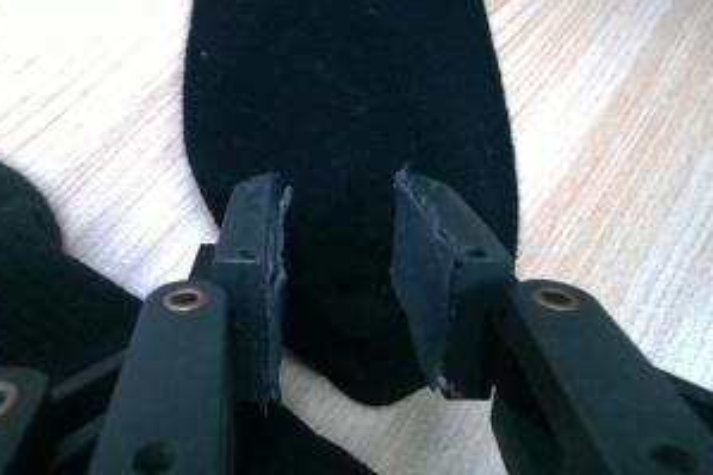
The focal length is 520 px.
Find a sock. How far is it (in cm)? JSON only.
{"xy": [344, 79], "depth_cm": 11.8}
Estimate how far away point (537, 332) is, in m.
0.06
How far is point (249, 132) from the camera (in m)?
0.11
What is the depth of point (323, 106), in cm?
11.3
